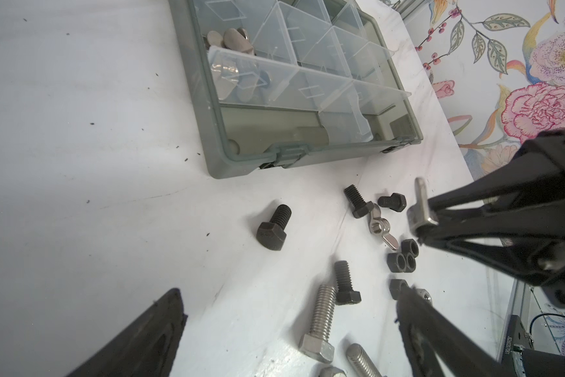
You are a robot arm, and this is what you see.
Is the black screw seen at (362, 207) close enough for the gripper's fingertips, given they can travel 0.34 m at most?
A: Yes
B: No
A: Yes
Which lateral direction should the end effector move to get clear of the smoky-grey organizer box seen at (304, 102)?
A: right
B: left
B: left
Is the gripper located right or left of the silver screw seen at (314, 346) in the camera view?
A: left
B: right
A: left
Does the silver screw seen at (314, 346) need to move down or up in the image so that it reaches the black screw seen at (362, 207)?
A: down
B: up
B: up
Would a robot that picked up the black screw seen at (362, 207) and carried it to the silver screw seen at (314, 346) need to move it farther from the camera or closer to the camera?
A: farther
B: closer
B: closer
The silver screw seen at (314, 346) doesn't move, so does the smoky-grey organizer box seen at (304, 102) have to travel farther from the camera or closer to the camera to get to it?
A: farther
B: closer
B: closer
